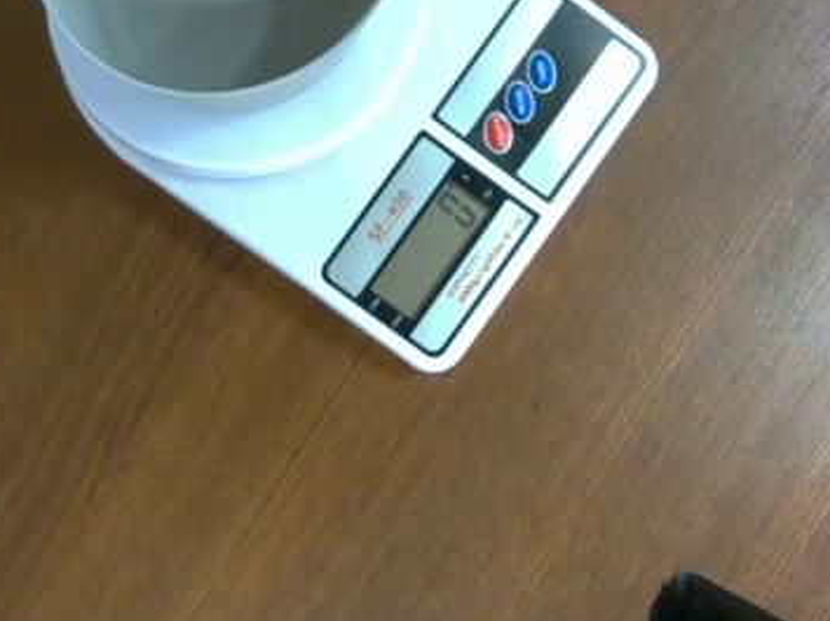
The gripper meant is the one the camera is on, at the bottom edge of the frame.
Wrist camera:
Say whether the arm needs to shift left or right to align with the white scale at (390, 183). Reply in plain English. Going by the photo, right.
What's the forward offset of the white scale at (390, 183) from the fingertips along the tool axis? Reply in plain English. About 21.3 cm along the axis.
